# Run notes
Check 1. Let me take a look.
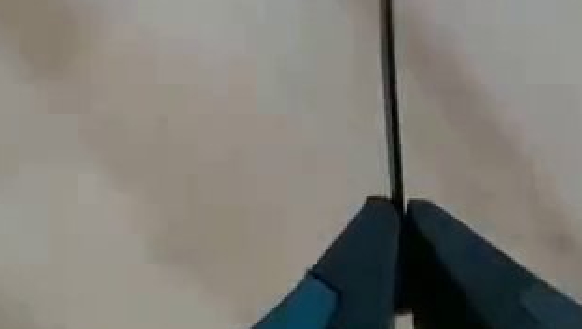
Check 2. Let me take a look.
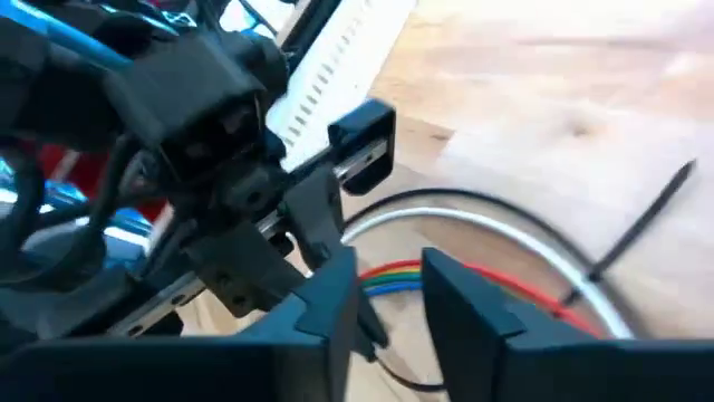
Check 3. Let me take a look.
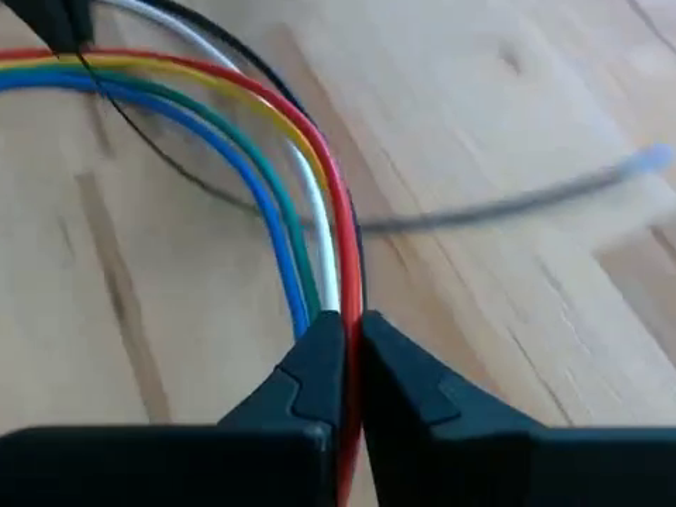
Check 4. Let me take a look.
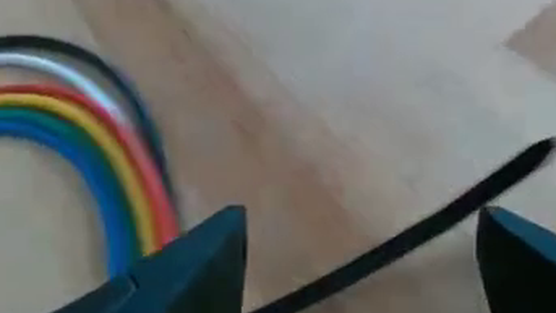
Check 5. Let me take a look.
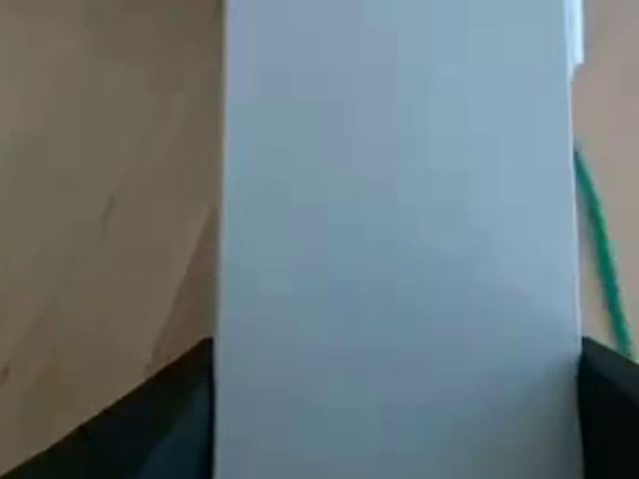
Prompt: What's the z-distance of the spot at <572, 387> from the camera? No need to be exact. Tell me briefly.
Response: Estimated at 9 cm.

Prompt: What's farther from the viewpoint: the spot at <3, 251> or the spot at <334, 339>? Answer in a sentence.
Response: The spot at <3, 251> sits farther back.

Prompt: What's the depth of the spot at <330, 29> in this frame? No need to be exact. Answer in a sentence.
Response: Its depth is about 10 cm.

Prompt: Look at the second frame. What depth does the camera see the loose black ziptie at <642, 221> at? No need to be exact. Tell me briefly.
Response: About 19 cm from the camera.

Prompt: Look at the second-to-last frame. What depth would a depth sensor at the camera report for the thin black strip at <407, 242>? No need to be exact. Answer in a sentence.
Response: Its depth is about 12 cm.

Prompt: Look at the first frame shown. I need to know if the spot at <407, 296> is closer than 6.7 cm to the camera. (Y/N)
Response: N

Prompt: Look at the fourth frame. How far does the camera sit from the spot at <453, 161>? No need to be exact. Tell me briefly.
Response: 12 cm, roughly.

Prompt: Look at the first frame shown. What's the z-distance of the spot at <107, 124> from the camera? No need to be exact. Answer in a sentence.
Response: It's roughly 18 cm from the lens.

